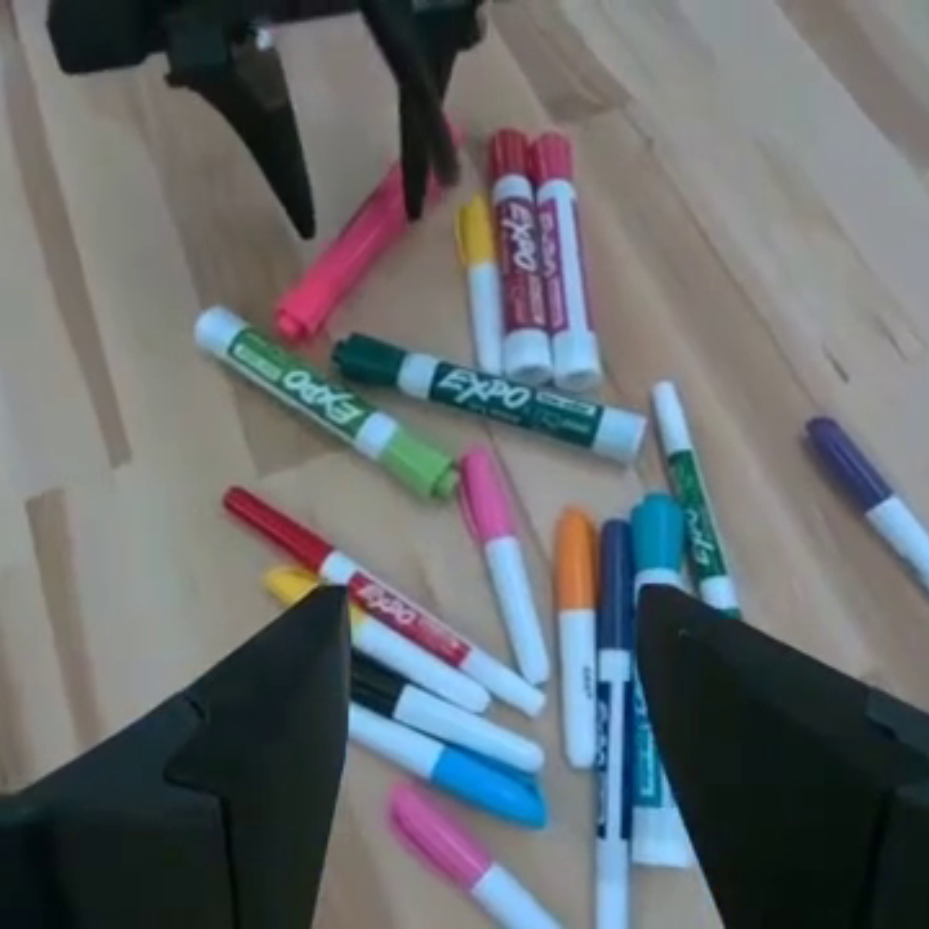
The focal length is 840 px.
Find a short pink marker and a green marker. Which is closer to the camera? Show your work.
Short pink marker: at (378, 223), depth ~ 35.1 cm
Green marker: at (424, 468), depth ~ 30.7 cm
Comparison: 30.7 < 35.1
Closer to the camera: green marker
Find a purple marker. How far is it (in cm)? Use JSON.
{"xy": [850, 465], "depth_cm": 30.3}
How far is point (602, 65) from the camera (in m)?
0.396
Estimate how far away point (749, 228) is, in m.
0.357
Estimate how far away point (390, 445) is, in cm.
31.1
